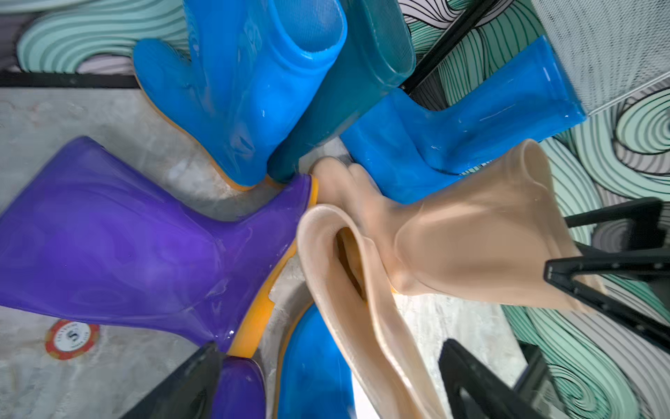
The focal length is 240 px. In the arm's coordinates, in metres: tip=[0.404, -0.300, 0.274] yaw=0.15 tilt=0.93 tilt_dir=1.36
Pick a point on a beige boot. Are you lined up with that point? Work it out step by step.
Beige boot: at (468, 243)
Spot straight below the gripper: (252, 326)
Offset right in the image ≈ 0.214 m
Offset up in the image ≈ 0.082 m
Image right, in the arm's axes = (cos(yaw), sin(yaw)) = (cos(0.15), sin(0.15)) = (0.989, 0.149)
Image up, in the arm's axes = (-sin(yaw), cos(yaw)) = (-0.149, 0.989)
Move = offset right × image right + offset up × image up = 0.214 × (0.989, 0.149) + 0.082 × (-0.149, 0.989) = (0.199, 0.113) m
Goal = tip + move = (0.404, -0.300) + (0.199, 0.113) = (0.603, -0.187) m
Length of the move = √(0.199² + 0.113²) = 0.229 m
Lined up (within 0.02 m)? 0.229 ≥ 0.02, so no
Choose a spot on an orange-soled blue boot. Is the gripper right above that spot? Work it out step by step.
Orange-soled blue boot: at (236, 95)
Spot straight below the gripper: (252, 326)
Offset right in the image ≈ -0.053 m
Offset up in the image ≈ 0.183 m
Image right, in the arm's axes = (cos(yaw), sin(yaw)) = (cos(0.15), sin(0.15)) = (0.989, 0.149)
Image up, in the arm's axes = (-sin(yaw), cos(yaw)) = (-0.149, 0.989)
Move = offset right × image right + offset up × image up = -0.053 × (0.989, 0.149) + 0.183 × (-0.149, 0.989) = (-0.080, 0.173) m
Goal = tip + move = (0.404, -0.300) + (-0.080, 0.173) = (0.324, -0.127) m
Length of the move = √((-0.080)² + 0.173²) = 0.191 m
Lined up (within 0.02 m)? 0.191 ≥ 0.02, so no
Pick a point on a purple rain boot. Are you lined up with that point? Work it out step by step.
Purple rain boot: at (110, 255)
Spot straight below the gripper: (252, 326)
Offset right in the image ≈ -0.150 m
Offset up in the image ≈ 0.066 m
Image right, in the arm's axes = (cos(yaw), sin(yaw)) = (cos(0.15), sin(0.15)) = (0.989, 0.149)
Image up, in the arm's axes = (-sin(yaw), cos(yaw)) = (-0.149, 0.989)
Move = offset right × image right + offset up × image up = -0.150 × (0.989, 0.149) + 0.066 × (-0.149, 0.989) = (-0.158, 0.043) m
Goal = tip + move = (0.404, -0.300) + (-0.158, 0.043) = (0.246, -0.257) m
Length of the move = √((-0.158)² + 0.043²) = 0.164 m
Lined up (within 0.02 m)? 0.164 ≥ 0.02, so no
